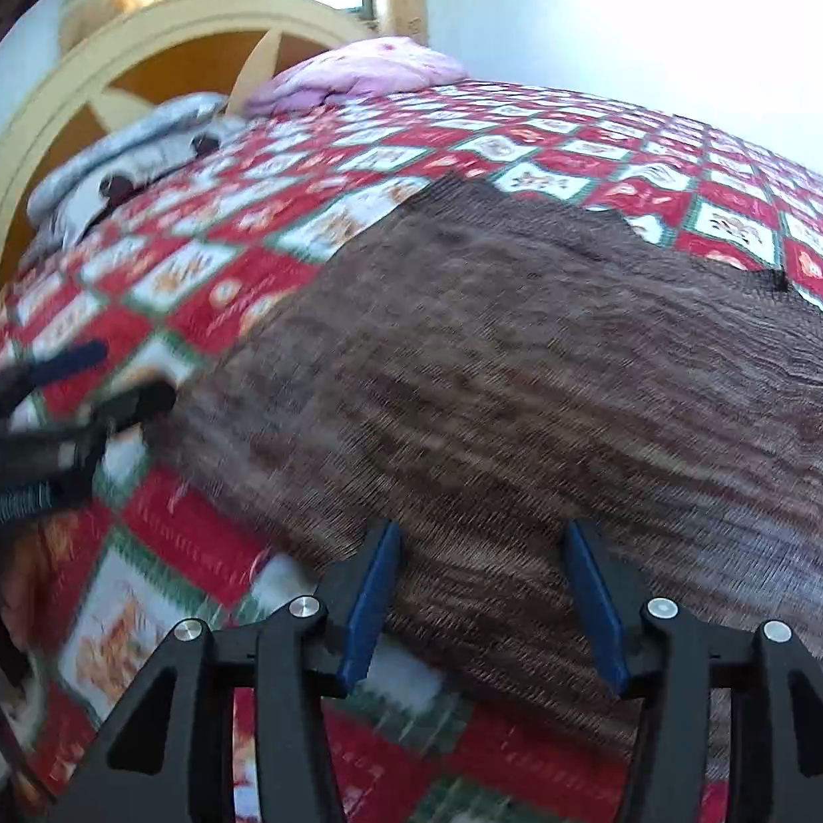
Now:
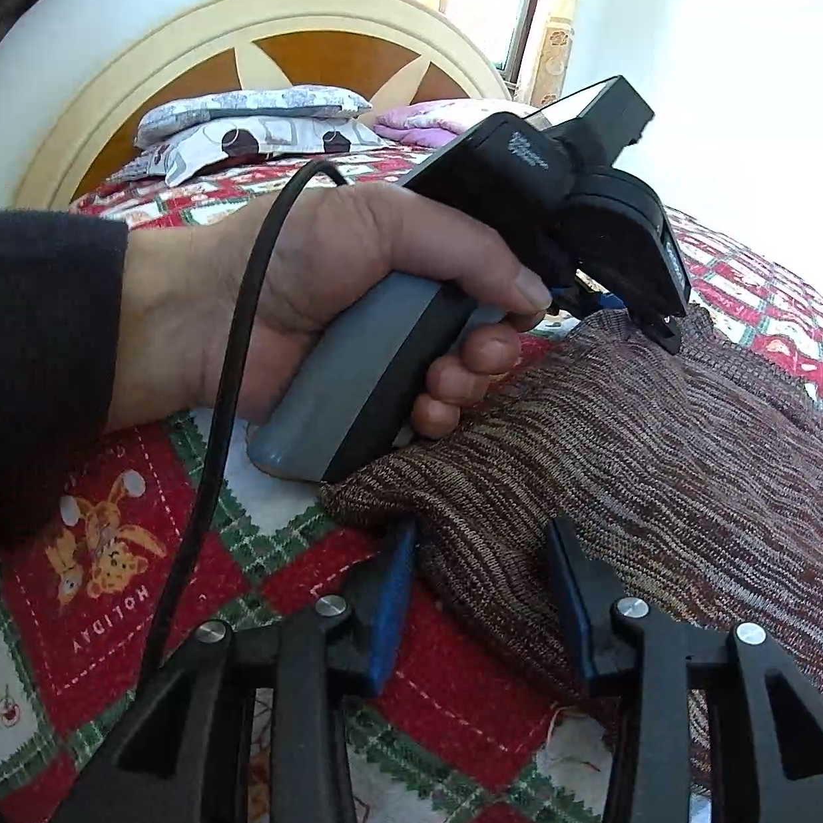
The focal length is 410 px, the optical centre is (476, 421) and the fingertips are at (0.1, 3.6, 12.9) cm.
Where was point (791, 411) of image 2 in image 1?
[579, 246]
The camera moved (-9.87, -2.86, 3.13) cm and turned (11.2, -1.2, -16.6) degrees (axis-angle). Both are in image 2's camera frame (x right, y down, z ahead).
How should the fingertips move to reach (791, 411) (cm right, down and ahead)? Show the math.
Same point in image 1: (579, 246)
Lens distortion: too large to triangulate
Estimated depth: about 18.3 cm
Right of the camera: about 18.0 cm
Down from the camera: about -0.6 cm
Offset = (right, down, depth) - fingertips = (18.0, -0.6, 18.3) - (0.1, 3.6, 12.9) = (17.9, -4.2, 5.4) cm
Would closing now pinch that exact spot? no
